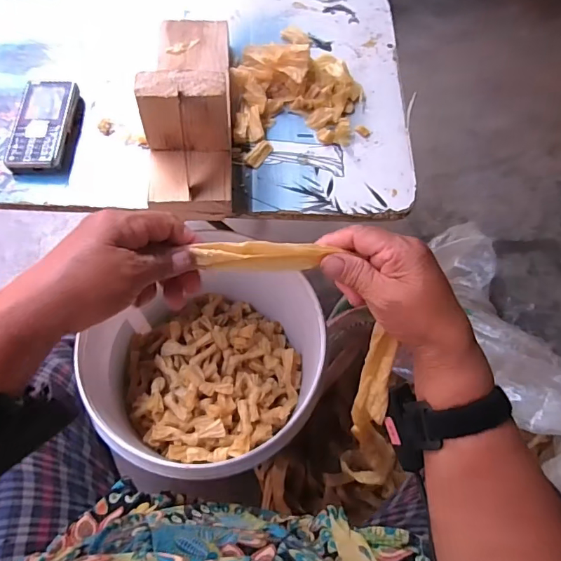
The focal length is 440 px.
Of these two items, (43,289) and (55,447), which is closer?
(43,289)

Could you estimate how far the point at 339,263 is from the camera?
0.327 meters

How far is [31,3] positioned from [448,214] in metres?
0.949

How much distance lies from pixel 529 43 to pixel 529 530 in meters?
1.583

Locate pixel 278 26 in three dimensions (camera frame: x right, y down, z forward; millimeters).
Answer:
(-2, -343, 591)

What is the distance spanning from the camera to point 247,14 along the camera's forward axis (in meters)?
0.607

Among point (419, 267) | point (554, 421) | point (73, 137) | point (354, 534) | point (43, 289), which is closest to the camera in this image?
point (43, 289)

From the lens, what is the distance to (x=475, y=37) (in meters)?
1.453

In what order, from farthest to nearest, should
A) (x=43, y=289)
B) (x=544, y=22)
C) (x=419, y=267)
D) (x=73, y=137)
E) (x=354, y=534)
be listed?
(x=544, y=22) → (x=73, y=137) → (x=354, y=534) → (x=419, y=267) → (x=43, y=289)

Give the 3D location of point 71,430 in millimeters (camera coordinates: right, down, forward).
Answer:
(-229, 165, 480)

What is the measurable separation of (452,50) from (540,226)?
2.510 ft

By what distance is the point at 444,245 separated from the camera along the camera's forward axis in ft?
3.130

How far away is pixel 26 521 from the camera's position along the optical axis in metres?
0.413

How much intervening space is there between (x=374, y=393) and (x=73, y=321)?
0.252m

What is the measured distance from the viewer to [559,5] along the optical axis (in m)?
1.477

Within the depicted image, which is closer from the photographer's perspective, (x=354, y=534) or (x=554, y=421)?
(x=354, y=534)

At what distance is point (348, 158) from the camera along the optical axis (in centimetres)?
50.8

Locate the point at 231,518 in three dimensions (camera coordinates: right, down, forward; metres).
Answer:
(-0.055, 0.267, 0.491)

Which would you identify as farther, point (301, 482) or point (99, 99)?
point (301, 482)

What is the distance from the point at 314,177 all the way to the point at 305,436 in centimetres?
47.3

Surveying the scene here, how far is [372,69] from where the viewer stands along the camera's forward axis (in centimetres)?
56.8

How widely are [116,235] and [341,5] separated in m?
0.532

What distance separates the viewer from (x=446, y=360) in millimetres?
305
